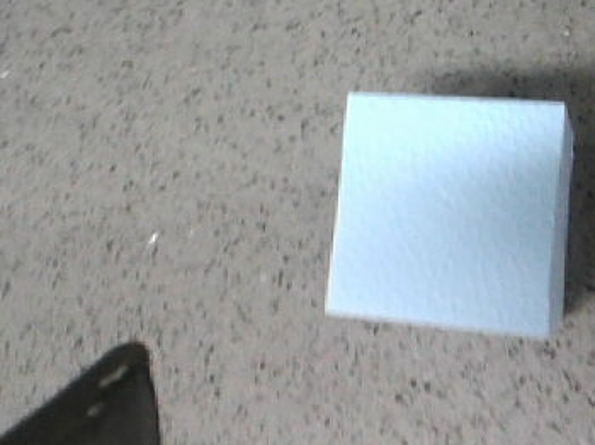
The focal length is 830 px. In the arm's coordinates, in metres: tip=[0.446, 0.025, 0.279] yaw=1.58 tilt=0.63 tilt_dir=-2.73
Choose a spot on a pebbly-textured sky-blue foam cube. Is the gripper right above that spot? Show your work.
Pebbly-textured sky-blue foam cube: pixel (454, 182)
Going straight down, the gripper lands at: (560, 367)
Gap right in the picture: about -0.018 m
Gap up in the picture: about 0.049 m
Picture right, in the arm's axes = (cos(yaw), sin(yaw)) = (cos(1.58), sin(1.58)) = (-0.009, 1.000)
Picture up, in the arm's axes = (-sin(yaw), cos(yaw)) = (-1.000, -0.009)
Move = gap right * picture right + gap up * picture up = -0.018 * (-0.009, 1.000) + 0.049 * (-1.000, -0.009) = (-0.049, -0.018) m
Target = tip + move = (0.446, 0.025) + (-0.049, -0.018) = (0.397, 0.007) m
Distance to move = sqrt((-0.049)^2 + (-0.018)^2) = 0.052 m
Lined up (within 0.02 m)? 0.052 >= 0.02, so no
